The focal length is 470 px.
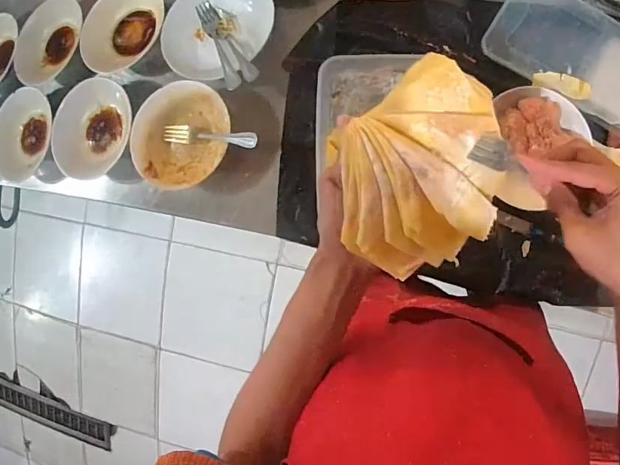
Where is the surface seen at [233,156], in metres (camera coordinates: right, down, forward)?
(-0.116, -0.114, 0.683)

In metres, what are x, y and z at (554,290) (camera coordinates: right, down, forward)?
(0.359, 0.079, 0.616)

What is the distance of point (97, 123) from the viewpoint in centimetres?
69.3

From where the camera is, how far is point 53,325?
171.9 cm

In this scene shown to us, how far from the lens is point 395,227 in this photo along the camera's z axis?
0.334m

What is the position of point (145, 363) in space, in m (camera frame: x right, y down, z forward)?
(-0.652, 0.465, 1.663)

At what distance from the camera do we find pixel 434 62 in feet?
1.104

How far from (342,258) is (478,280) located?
399 mm

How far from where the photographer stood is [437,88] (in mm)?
333

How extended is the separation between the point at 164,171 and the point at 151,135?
0.205ft

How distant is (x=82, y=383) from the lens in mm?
1704

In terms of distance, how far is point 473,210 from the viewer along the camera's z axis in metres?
0.336

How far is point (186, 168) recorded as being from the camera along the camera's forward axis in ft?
2.234

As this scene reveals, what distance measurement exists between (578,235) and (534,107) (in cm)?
30.6

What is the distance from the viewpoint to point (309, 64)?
25.27 inches
